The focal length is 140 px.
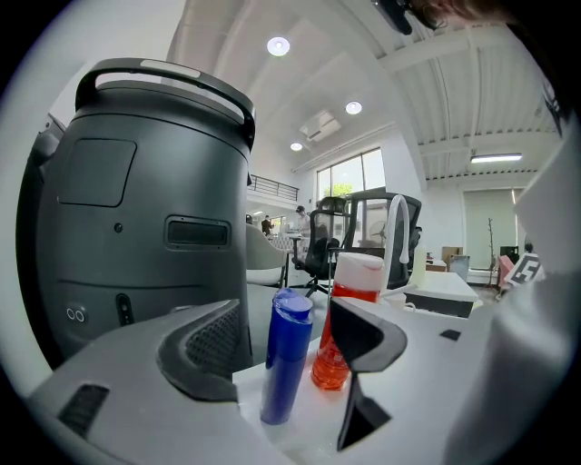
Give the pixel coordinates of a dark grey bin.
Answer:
[136, 210]

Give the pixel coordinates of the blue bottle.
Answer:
(285,359)

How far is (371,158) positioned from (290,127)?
129.38 inches

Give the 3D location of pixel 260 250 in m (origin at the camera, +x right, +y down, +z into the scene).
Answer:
(-0.154, 0.095, 0.775)

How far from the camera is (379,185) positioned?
4136mm

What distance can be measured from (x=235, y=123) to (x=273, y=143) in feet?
21.18

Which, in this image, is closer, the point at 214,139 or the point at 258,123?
the point at 214,139

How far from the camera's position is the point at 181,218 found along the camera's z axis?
206 millimetres

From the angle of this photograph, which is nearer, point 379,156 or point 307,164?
point 379,156

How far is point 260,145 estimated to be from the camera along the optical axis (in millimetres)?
5289

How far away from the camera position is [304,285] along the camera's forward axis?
5.440 feet

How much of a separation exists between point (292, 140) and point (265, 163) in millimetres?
1558

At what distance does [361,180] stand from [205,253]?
5.72 metres

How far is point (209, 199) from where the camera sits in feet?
0.80

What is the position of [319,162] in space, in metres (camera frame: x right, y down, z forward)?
(1.460, -3.253, 5.726)

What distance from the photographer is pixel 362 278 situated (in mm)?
130

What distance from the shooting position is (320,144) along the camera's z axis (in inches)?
207.21

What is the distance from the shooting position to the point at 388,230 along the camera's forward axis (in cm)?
23.6

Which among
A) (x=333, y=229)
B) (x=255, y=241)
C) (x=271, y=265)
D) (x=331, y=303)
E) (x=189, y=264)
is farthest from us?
(x=333, y=229)
